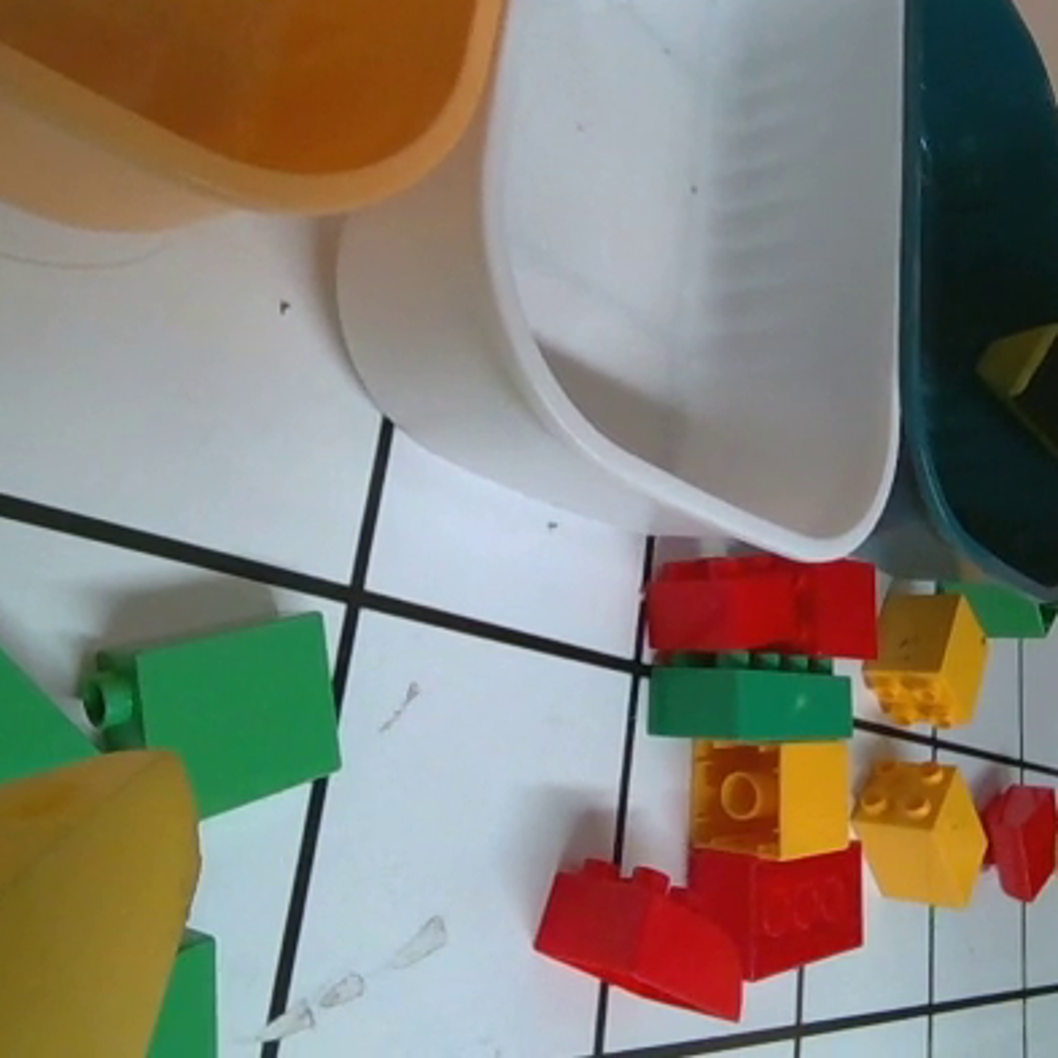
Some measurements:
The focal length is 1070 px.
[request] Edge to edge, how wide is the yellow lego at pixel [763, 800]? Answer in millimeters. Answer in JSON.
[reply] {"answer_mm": 31}
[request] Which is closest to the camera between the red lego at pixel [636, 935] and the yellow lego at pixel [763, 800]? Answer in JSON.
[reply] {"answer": "red lego"}
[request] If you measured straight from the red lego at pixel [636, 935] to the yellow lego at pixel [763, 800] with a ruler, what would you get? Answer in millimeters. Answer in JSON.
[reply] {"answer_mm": 68}
